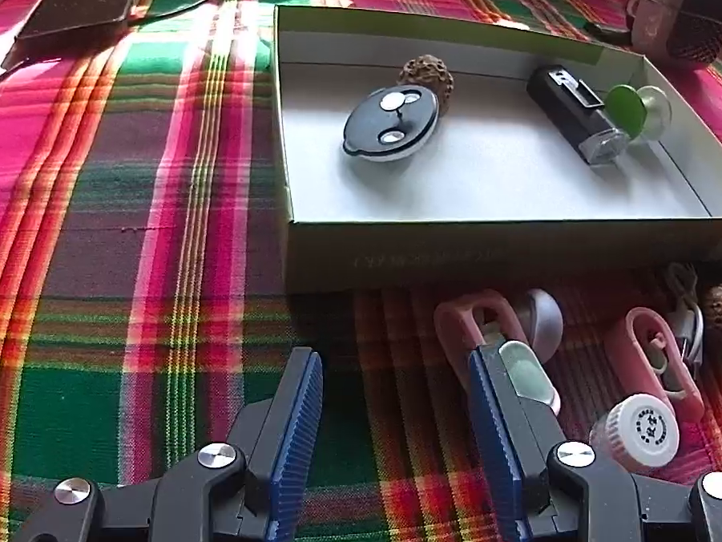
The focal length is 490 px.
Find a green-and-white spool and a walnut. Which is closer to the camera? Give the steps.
Green-and-white spool: at (637, 110), depth ≈ 25.0 cm
Walnut: at (427, 70), depth ≈ 22.0 cm
Compare the depths: 22.0 < 25.0
Closer: walnut
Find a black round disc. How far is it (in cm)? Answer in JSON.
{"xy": [390, 123], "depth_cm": 20.4}
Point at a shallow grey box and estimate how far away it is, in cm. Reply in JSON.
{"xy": [305, 138], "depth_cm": 21.1}
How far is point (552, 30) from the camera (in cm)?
36.8
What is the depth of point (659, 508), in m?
0.066
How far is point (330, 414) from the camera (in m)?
0.139
